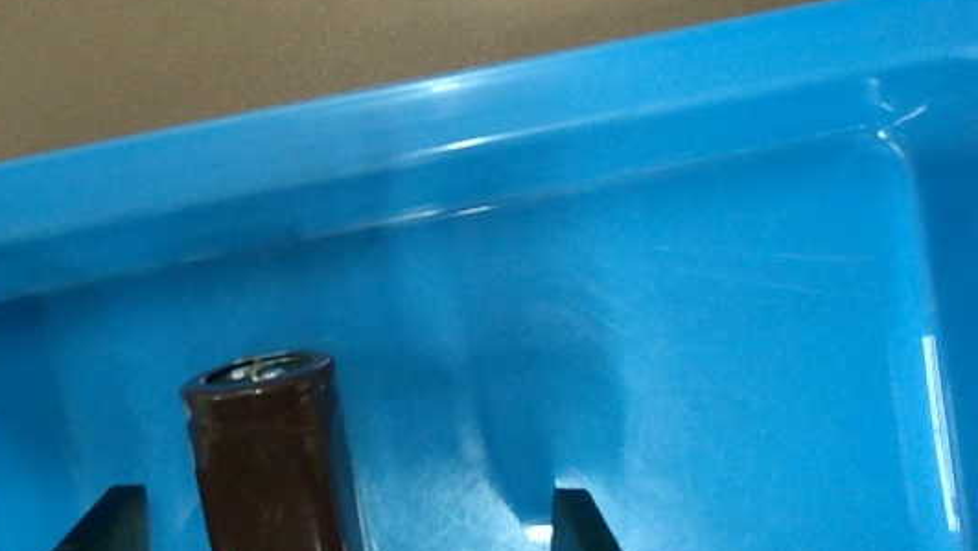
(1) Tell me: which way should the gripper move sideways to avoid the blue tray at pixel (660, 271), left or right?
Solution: left
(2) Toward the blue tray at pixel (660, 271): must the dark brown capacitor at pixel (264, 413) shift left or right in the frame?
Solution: right
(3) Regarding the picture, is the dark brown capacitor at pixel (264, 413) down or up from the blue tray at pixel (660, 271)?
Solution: down
